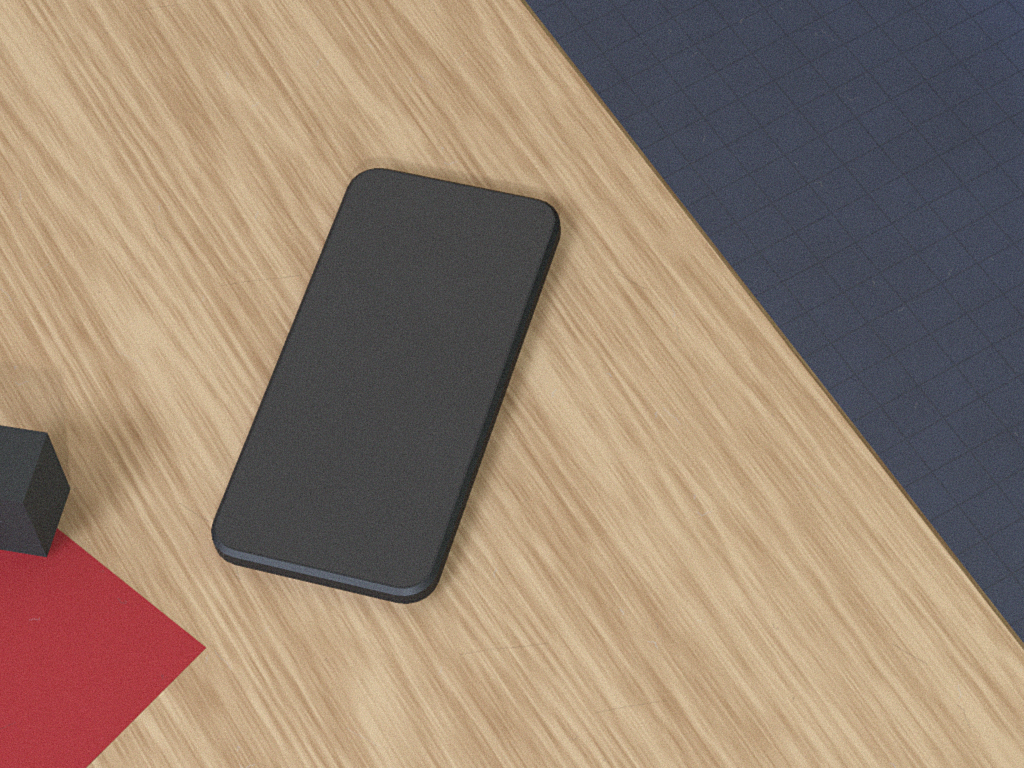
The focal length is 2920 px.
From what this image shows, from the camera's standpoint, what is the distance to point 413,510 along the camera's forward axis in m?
0.850

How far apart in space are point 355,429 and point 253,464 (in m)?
0.032

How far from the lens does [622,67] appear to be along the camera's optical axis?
1.949 meters

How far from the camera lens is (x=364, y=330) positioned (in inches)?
34.83

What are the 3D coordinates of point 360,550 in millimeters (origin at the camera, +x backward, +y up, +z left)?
(-844, -48, 44)

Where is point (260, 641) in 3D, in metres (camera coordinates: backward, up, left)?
(-0.840, -0.074, 0.072)

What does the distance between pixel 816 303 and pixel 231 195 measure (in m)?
0.953

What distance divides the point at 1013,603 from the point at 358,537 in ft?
3.070

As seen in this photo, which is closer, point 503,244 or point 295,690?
point 295,690

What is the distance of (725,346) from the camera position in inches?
34.70

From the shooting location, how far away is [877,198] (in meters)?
1.876

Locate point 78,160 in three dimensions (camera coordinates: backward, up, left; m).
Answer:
(-0.938, 0.072, 0.140)

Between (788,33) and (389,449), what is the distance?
3.748ft

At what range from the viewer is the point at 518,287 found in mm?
889

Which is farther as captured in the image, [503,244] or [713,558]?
[503,244]

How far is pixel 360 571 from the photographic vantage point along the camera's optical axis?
0.840 m

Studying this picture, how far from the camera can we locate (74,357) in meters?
0.898

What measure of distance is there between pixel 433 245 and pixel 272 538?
111 mm

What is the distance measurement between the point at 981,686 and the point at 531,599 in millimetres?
130

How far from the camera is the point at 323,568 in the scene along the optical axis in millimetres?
842
